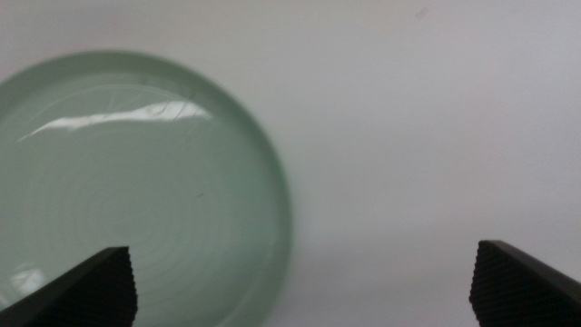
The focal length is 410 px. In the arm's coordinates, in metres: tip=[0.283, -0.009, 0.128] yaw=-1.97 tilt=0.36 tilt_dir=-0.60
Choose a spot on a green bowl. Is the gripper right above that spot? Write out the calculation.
Green bowl: pixel (127, 182)
Where the gripper would land: (288, 221)
Gap right in the picture ≈ -0.086 m
Gap up in the picture ≈ 0.021 m
Picture right, in the arm's axes = (cos(yaw), sin(yaw)) = (cos(-1.97), sin(-1.97)) = (-0.389, -0.921)
Picture up, in the arm's axes = (-sin(yaw), cos(yaw)) = (0.921, -0.389)
Move = gap right · picture right + gap up · picture up = -0.086 · (-0.389, -0.921) + 0.021 · (0.921, -0.389) = (0.053, 0.071) m
Goal = tip + move = (0.283, -0.009) + (0.053, 0.071) = (0.336, 0.062) m
Length of the move = √(0.053² + 0.071²) = 0.089 m
Lined up (within 0.02 m)? 0.089 ≥ 0.02, so no
